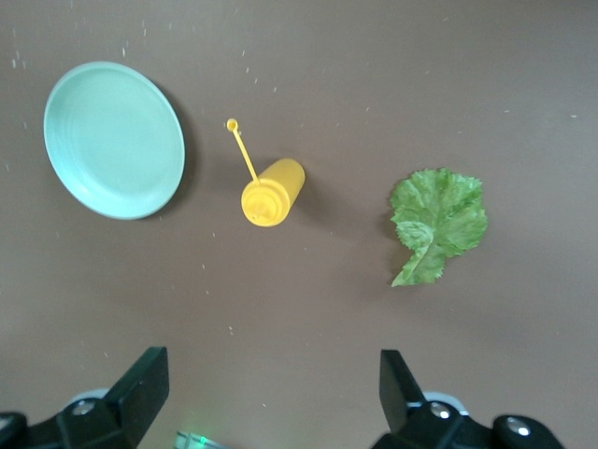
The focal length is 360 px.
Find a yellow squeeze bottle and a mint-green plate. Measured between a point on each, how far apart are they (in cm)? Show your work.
Yellow squeeze bottle: at (272, 191), depth ≈ 33.5 cm
Mint-green plate: at (111, 139), depth ≈ 49.0 cm
Gap in the image plane ≈ 24.7 cm
Depth gap = 49.0 - 33.5 = 15.5 cm
Straight-line distance = √(gap in the image plane² + depth gap²) = √(24.7² + 15.5²) = 29.2 cm
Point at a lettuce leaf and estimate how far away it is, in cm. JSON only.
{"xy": [439, 224], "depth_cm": 46.0}
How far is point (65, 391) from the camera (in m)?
0.653
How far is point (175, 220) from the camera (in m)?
0.519
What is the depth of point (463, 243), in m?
0.459
